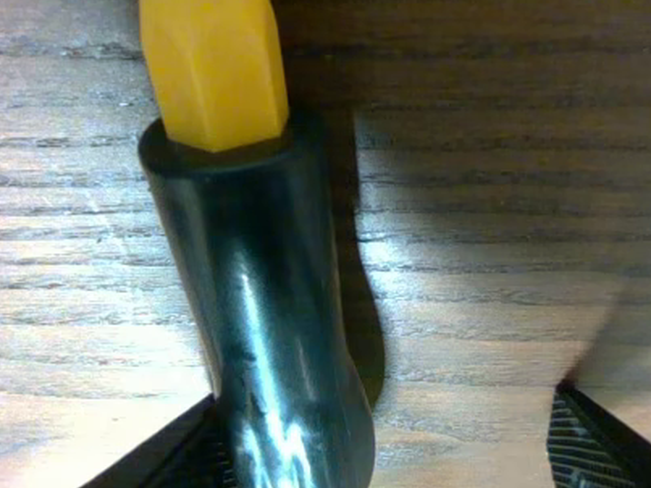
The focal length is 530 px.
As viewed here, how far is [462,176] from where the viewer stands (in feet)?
0.209

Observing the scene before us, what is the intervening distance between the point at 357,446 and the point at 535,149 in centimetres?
4.9

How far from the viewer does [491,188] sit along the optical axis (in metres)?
0.064

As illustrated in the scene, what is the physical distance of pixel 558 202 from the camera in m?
0.064

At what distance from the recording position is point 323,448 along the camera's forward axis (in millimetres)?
72

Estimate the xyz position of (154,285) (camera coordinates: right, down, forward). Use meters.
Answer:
(-0.025, 0.006, 0.082)

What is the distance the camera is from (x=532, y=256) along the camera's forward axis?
0.231ft

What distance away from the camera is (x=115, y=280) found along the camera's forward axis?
0.270 feet

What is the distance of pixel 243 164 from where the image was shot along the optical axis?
0.158 feet

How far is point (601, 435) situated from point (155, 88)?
3.05 inches

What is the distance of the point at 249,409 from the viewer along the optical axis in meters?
0.067

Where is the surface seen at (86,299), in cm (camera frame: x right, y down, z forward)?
(-3.6, 0.9, 8.6)

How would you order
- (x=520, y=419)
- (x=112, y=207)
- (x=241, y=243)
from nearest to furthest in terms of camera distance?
1. (x=241, y=243)
2. (x=112, y=207)
3. (x=520, y=419)

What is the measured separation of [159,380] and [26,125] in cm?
4.9

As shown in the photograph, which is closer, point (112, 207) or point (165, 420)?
point (112, 207)

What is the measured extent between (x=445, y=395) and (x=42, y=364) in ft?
0.231

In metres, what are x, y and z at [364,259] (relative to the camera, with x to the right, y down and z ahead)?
(0.006, 0.002, 0.074)

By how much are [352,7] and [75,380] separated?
0.082m

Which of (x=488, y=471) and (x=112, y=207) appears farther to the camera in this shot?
(x=488, y=471)

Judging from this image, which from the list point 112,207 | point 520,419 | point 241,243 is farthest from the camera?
point 520,419

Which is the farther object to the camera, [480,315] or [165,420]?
[165,420]

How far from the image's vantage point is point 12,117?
0.067 m
